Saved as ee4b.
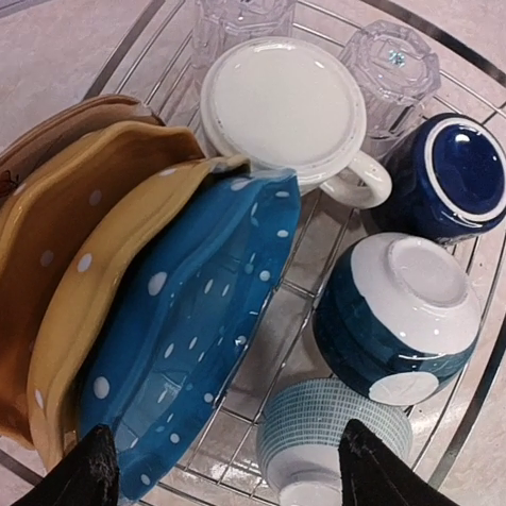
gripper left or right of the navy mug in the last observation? left
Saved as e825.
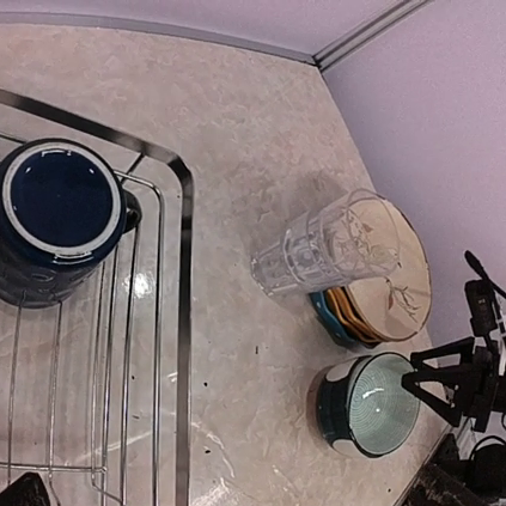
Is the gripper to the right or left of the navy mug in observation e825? right
